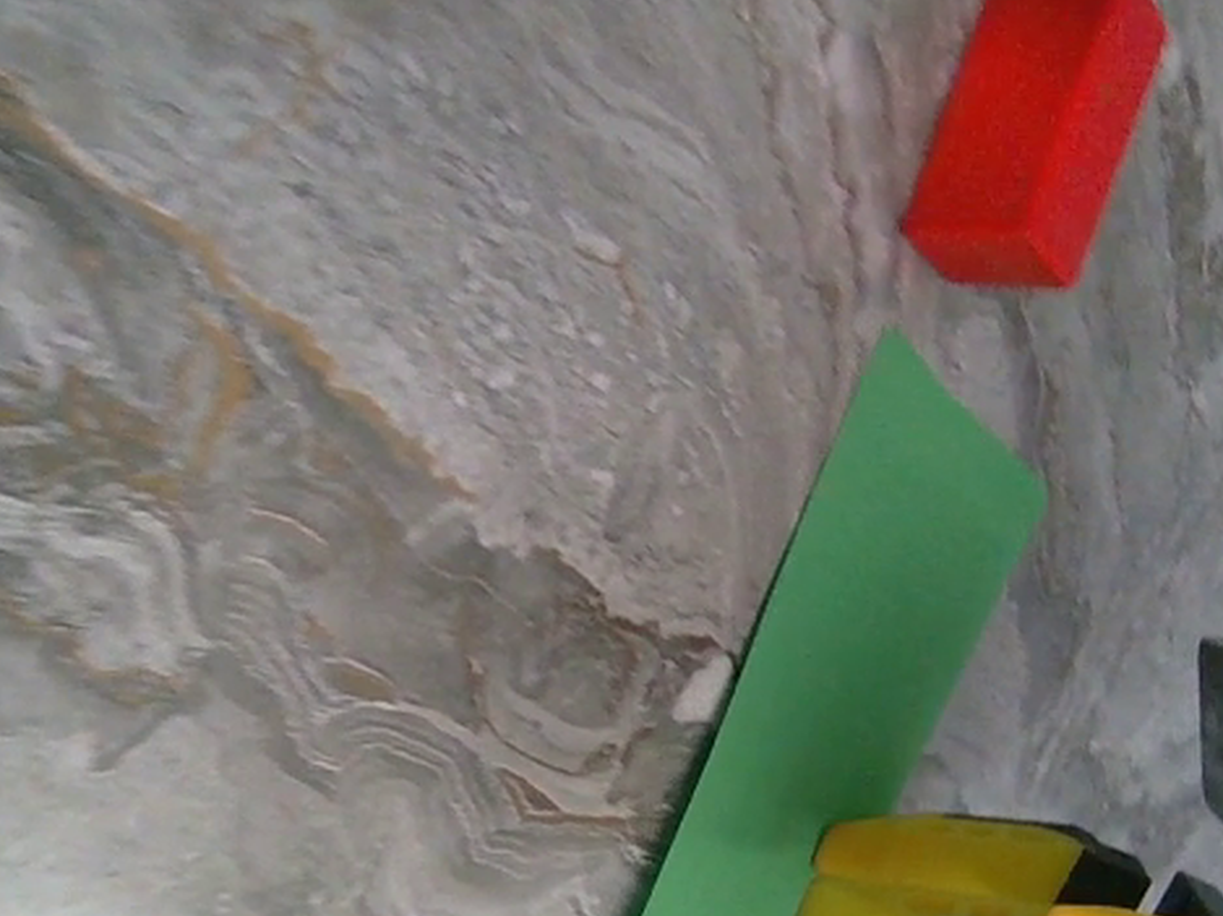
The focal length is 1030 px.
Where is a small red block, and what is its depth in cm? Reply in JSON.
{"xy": [1067, 43], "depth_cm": 21.0}
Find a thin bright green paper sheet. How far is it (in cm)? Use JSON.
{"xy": [921, 512], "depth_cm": 26.9}
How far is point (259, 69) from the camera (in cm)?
13.3
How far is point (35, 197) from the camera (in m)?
0.121
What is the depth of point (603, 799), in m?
0.218
